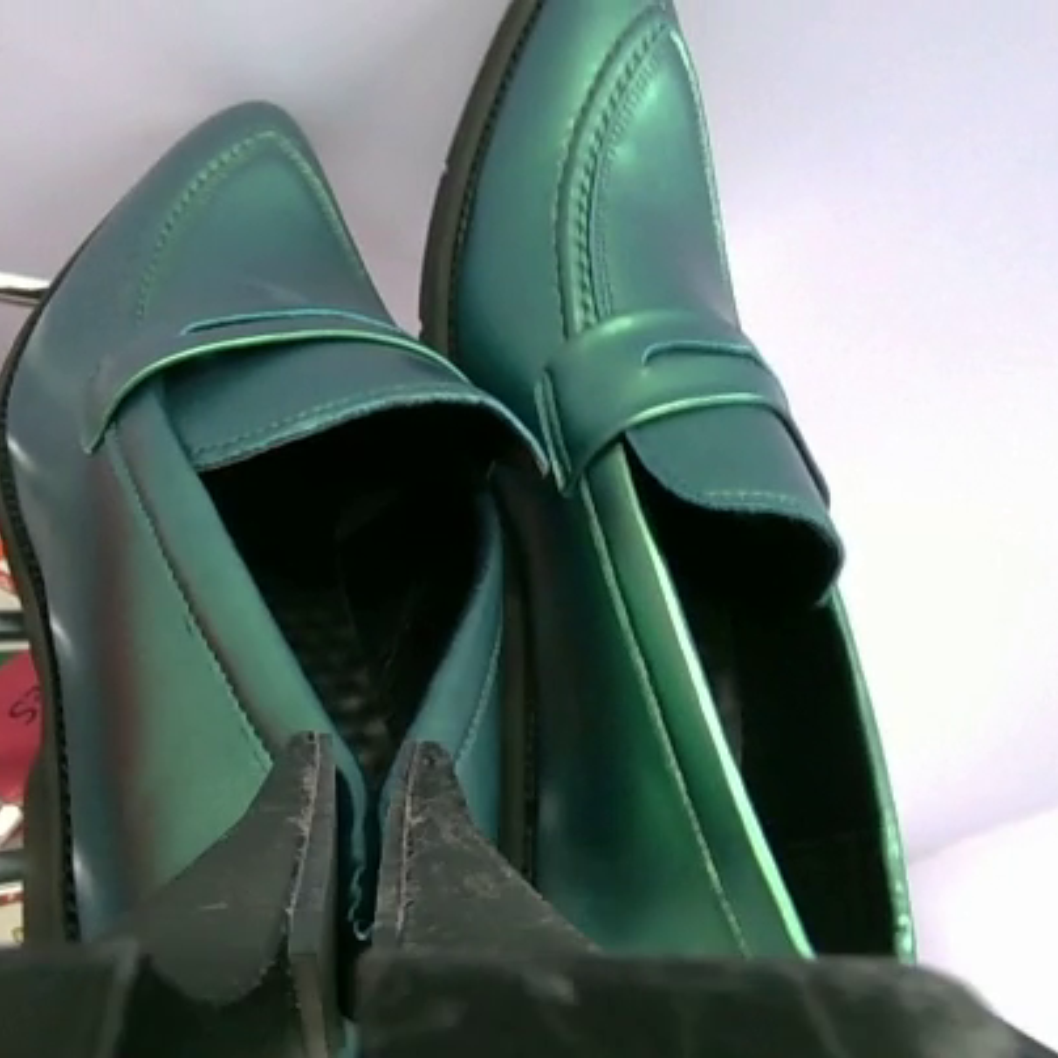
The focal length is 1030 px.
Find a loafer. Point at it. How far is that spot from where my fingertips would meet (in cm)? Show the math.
Where the fingertips would meet: pixel (373, 755), depth ≈ 14.9 cm
Loafer: pixel (705, 813), depth ≈ 20.3 cm
Forward = object depth - fingertip depth = 20.3 - 14.9 = 5.4 cm
Right of the fingertips ≈ 6.4 cm
Down from the fingertips ≈ 1.7 cm
Distance = sqrt(forward^2 + right^2 + down^2) = sqrt(5.4^2 + 6.4^2 + 1.7^2) = 8.5 cm
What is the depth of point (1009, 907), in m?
0.804
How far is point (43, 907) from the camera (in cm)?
19.2
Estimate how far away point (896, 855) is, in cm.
23.2
